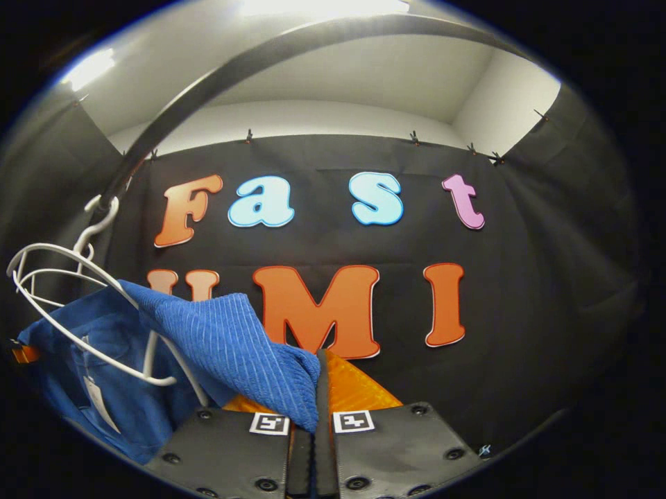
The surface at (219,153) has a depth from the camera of 85.6 cm.
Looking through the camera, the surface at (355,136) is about 96.2 cm away.
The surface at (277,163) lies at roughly 83.4 cm from the camera.
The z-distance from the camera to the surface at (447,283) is 65.3 cm.
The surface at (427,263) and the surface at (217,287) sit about 66.7 cm from each other.
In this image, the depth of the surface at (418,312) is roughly 61.0 cm.
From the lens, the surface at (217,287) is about 59.4 cm away.
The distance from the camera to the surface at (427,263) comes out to 68.3 cm.
